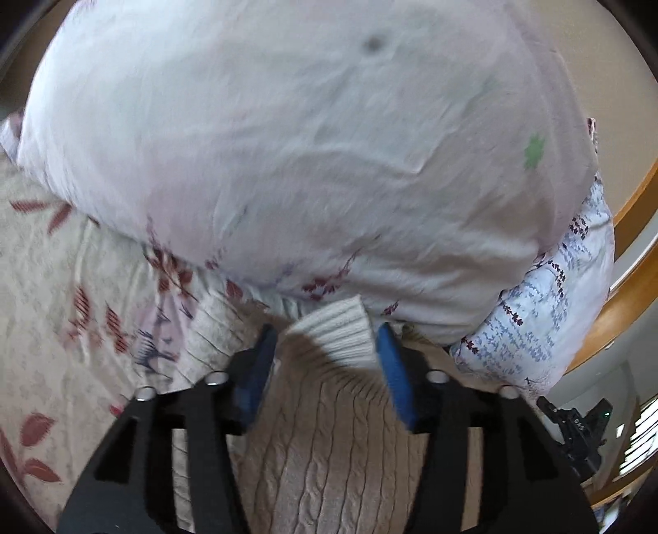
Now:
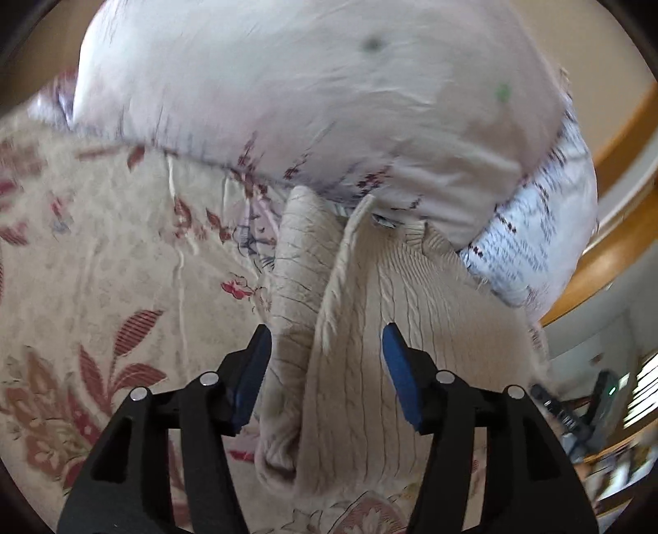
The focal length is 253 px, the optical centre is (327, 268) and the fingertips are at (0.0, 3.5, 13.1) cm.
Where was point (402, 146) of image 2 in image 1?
[369, 242]
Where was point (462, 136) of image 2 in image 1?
[466, 224]
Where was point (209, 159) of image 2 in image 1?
[125, 233]
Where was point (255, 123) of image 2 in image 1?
[147, 202]
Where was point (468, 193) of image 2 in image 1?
[466, 292]
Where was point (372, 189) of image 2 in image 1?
[325, 294]
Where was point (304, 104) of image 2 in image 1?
[201, 177]
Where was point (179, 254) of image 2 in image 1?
[70, 362]
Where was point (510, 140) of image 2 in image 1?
[532, 218]
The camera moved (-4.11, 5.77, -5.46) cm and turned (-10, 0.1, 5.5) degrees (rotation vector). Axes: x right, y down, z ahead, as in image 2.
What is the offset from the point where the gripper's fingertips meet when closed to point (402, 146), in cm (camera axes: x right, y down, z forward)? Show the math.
Match in image 1: (369, 242)
Lens distortion: too large to triangulate
Depth ≈ 17.0 cm
Right of the camera ≈ 5.7 cm
Down from the camera ≈ -9.3 cm
Offset = (right, down, depth) - fingertips = (5.7, -9.3, 17.0) - (0.0, 3.5, 13.1) = (5.7, -12.8, 3.9) cm
Is that point where the fingertips would close? no
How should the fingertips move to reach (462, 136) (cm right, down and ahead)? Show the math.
Match in image 1: (466, 224)
Lens distortion: too large to triangulate
Depth ≈ 16.7 cm
Right of the camera ≈ 11.2 cm
Down from the camera ≈ -10.9 cm
Offset = (right, down, depth) - fingertips = (11.2, -10.9, 16.7) - (0.0, 3.5, 13.1) = (11.2, -14.4, 3.6) cm
Is that point where the fingertips would close? no
